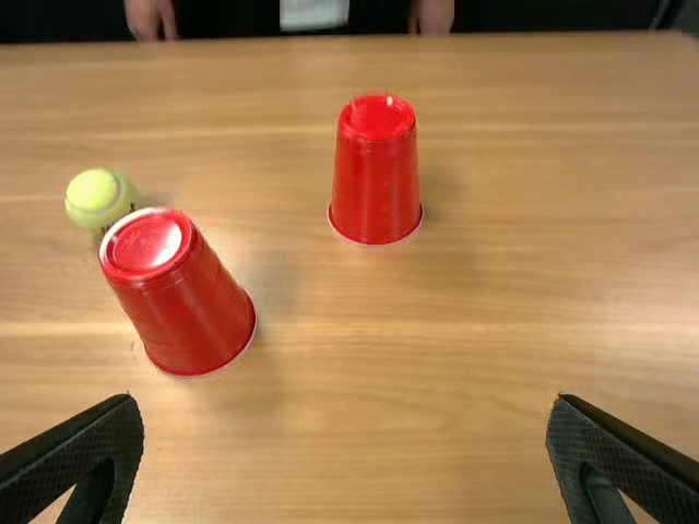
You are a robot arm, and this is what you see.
| point column 363, row 122 camera range | 34 centimetres |
| Euclidean point column 690, row 201–point column 466, row 436 | 35 centimetres |
| measured depth of point column 427, row 319 | 36 centimetres |
| depth at point column 233, row 346 | 34 centimetres |
